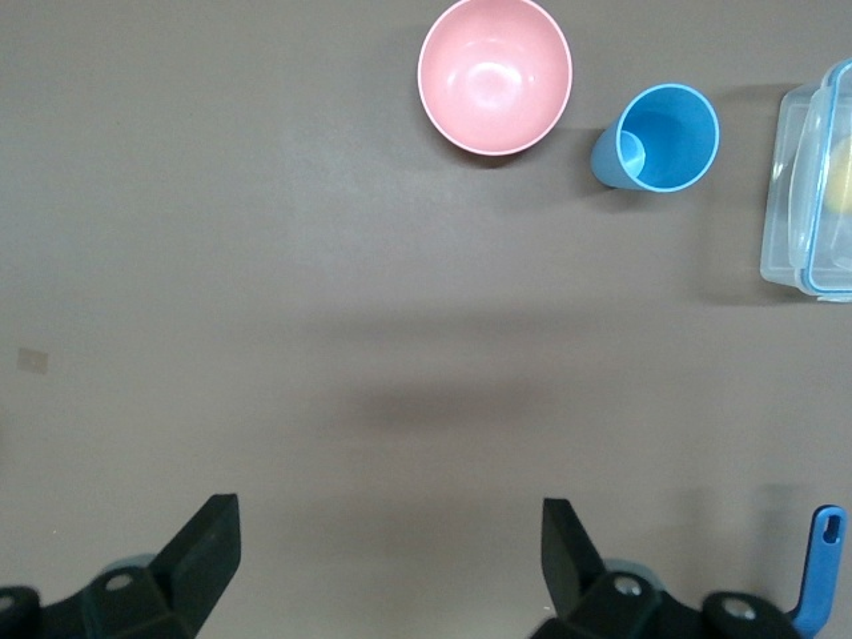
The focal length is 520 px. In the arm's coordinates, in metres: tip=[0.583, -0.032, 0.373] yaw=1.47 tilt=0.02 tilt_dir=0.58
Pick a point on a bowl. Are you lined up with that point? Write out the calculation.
Bowl: at (495, 73)
Spot straight below the gripper: (411, 332)
Offset right in the picture ≈ 0.083 m
Offset up in the picture ≈ 0.248 m
Picture right, in the arm's axes = (cos(yaw), sin(yaw)) = (cos(1.47), sin(1.47)) = (0.101, 0.995)
Picture up, in the arm's axes = (-sin(yaw), cos(yaw)) = (-0.995, 0.101)
Move = offset right × picture right + offset up × picture up = 0.083 × (0.101, 0.995) + 0.248 × (-0.995, 0.101) = (-0.238, 0.108) m
New position = tip + move = (0.583, -0.032) + (-0.238, 0.108) = (0.345, 0.076) m
Distance to move = √((-0.238)² + 0.108²) = 0.261 m
Lined up (within 0.02 m)? 0.261 ≥ 0.02, so no
